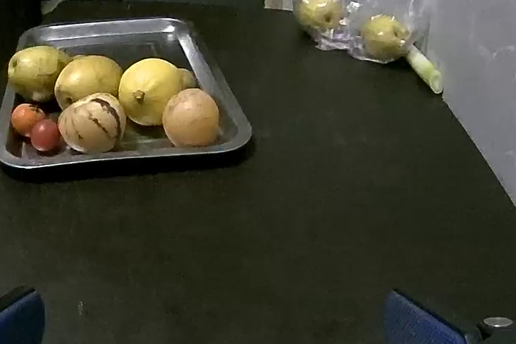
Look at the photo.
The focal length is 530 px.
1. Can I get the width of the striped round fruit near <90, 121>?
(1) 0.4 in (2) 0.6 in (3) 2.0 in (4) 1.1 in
3
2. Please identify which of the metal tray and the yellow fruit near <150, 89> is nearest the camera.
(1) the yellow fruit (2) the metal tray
1
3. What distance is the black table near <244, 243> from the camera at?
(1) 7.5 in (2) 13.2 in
2
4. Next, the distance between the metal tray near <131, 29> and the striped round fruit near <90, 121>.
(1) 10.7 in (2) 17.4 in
1
